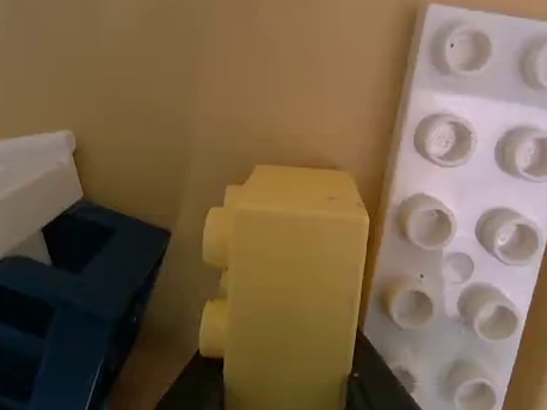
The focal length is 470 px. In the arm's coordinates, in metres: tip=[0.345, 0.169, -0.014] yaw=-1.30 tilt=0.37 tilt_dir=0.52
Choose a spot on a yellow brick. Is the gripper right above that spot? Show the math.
Yellow brick: at (295, 304)
Spot straight below the gripper: (283, 346)
Gap right in the image ≈ 0.004 m
Gap up in the image ≈ 0.017 m
Image right, in the arm's axes = (cos(yaw), sin(yaw)) = (cos(-1.30), sin(-1.30)) = (0.267, -0.964)
Image up, in the arm's axes = (-sin(yaw), cos(yaw)) = (0.964, 0.267)
Move = gap right · image right + gap up · image up = 0.004 · (0.267, -0.964) + 0.017 · (0.964, 0.267) = (0.017, 0.001) m
Target = tip + move = (0.345, 0.169) + (0.017, 0.001) = (0.362, 0.170) m
Distance to move = √(0.017² + 0.001²) = 0.017 m
Lined up (within 0.02 m)? 0.017 < 0.02, so yes
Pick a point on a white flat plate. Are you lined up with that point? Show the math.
White flat plate: at (486, 208)
Spot straight below the gripper: (283, 346)
Gap right in the image ≈ 0.040 m
Gap up in the image ≈ 0.027 m
Image right, in the arm's axes = (cos(yaw), sin(yaw)) = (cos(-1.30), sin(-1.30)) = (0.267, -0.964)
Image up, in the arm's axes = (-sin(yaw), cos(yaw)) = (0.964, 0.267)
Move = gap right · image right + gap up · image up = 0.040 · (0.267, -0.964) + 0.027 · (0.964, 0.267) = (0.037, -0.031) m
Target = tip + move = (0.345, 0.169) + (0.037, -0.031) = (0.382, 0.138) m
Distance to move = √(0.037² + (-0.031)²) = 0.048 m
Lined up (within 0.02 m)? 0.048 ≥ 0.02, so no
